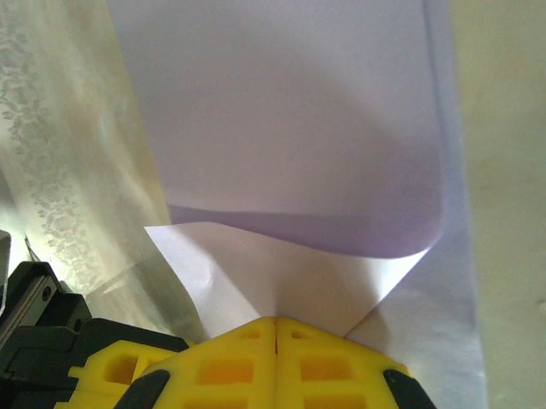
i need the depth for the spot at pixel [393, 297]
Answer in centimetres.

6.4 cm.

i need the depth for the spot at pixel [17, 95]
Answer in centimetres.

26.2 cm.

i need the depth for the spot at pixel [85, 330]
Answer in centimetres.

12.0 cm.

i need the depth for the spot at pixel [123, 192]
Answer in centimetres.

15.3 cm.

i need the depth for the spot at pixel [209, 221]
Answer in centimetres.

10.5 cm.

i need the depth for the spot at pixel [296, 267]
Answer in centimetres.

8.1 cm.

